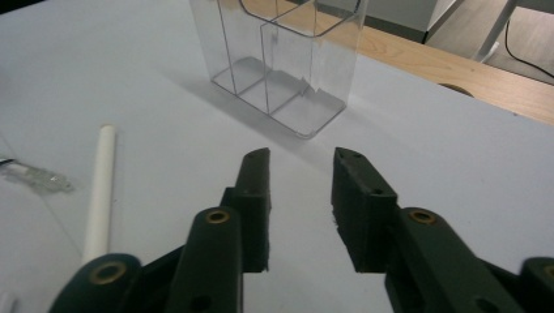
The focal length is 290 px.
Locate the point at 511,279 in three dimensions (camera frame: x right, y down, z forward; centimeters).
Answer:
(5.0, 2.7, 6.0)

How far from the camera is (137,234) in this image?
7.07 inches

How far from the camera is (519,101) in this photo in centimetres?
27.7

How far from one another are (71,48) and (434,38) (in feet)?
5.447

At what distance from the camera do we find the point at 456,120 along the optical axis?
234 mm

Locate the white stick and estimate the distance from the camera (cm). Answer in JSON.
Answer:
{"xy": [102, 189], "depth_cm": 19.0}

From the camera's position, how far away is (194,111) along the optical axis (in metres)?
0.253

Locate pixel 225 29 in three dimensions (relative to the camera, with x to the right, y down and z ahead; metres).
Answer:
(-0.038, -0.095, 0.211)

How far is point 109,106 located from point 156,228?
0.147 metres

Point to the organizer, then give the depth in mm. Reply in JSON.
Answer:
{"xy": [281, 59], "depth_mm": 188}

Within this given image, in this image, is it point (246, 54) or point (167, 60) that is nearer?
point (246, 54)

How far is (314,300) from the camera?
0.152 metres

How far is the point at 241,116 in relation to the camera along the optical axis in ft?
0.811

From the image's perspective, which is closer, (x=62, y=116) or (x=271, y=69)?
(x=271, y=69)

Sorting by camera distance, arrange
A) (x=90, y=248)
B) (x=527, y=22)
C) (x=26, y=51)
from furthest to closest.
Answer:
1. (x=527, y=22)
2. (x=26, y=51)
3. (x=90, y=248)

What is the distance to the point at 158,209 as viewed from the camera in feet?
0.627

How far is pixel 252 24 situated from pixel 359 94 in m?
0.123

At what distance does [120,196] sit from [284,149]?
12.2 cm

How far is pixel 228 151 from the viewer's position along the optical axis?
0.728 ft
